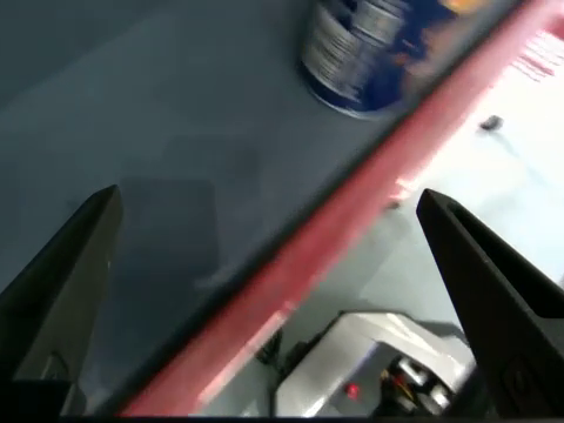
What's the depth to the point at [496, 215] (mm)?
From the lens, the point at [496, 215] is about 1322 millimetres away.
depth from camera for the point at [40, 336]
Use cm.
The point at [40, 336] lies at roughly 7.2 centimetres from the camera.
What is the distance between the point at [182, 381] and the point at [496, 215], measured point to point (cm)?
A straight line from the point at [182, 381] to the point at [496, 215] would be 137.8 centimetres long.
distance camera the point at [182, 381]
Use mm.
The distance between the lens and the point at [182, 381] is 154 millimetres.
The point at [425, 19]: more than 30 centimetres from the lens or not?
No.
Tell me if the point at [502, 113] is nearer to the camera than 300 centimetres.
Yes.
